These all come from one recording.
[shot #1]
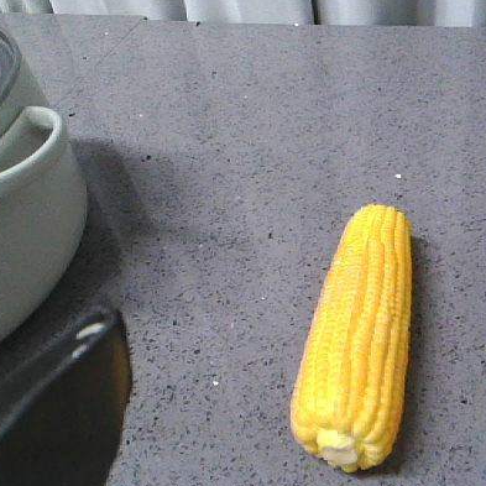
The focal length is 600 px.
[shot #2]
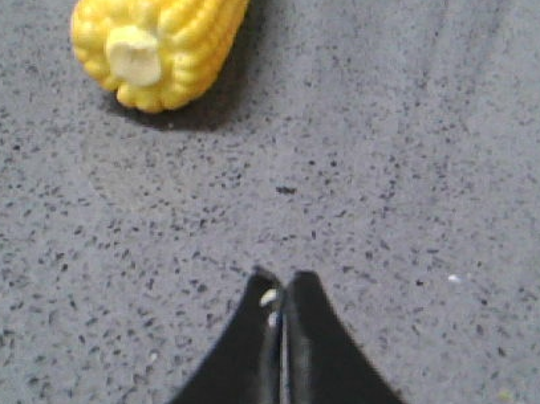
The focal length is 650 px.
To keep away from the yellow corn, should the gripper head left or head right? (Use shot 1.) Left
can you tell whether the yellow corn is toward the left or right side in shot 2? Left
